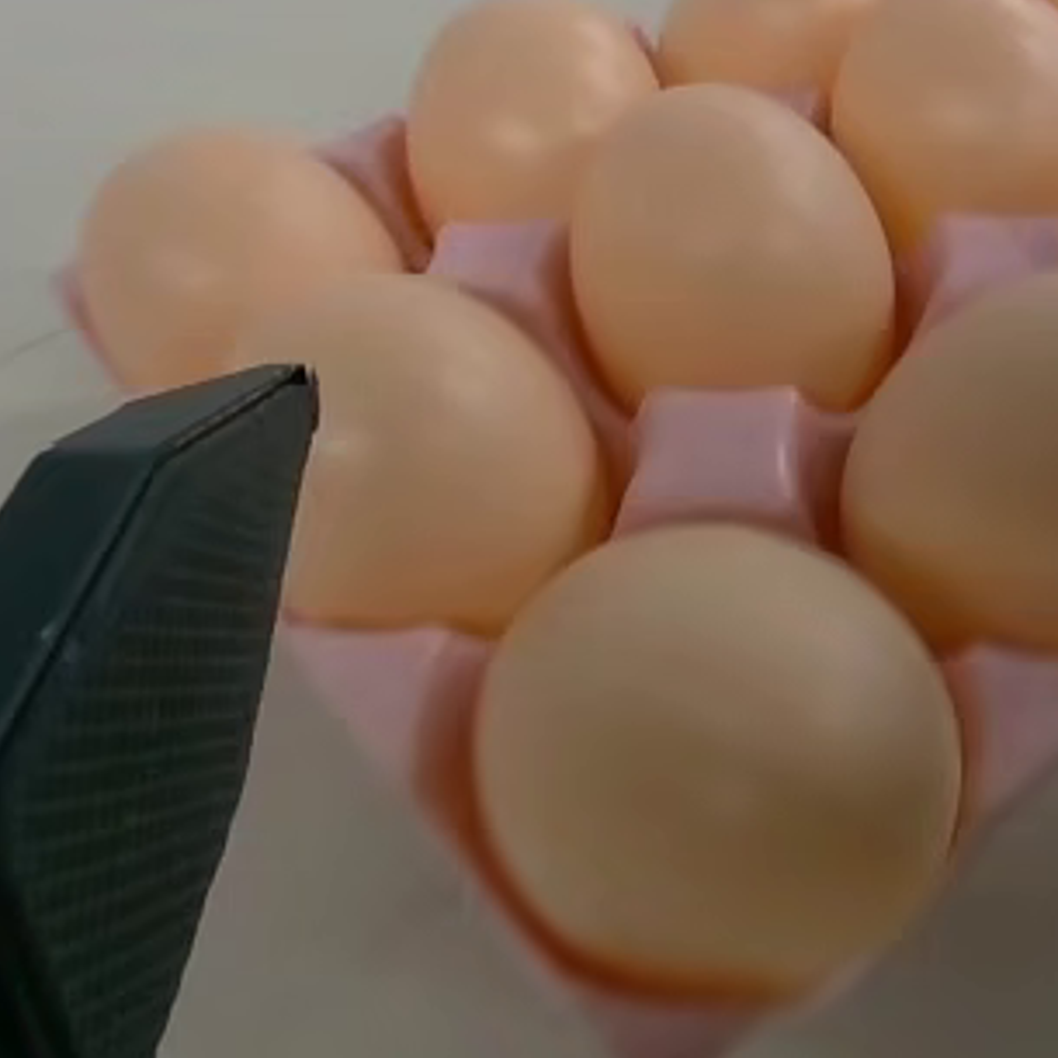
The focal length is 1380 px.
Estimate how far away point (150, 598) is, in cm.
7.1
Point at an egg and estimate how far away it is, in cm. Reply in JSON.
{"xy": [716, 730], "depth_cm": 10.7}
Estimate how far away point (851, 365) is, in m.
0.158
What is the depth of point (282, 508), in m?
0.097
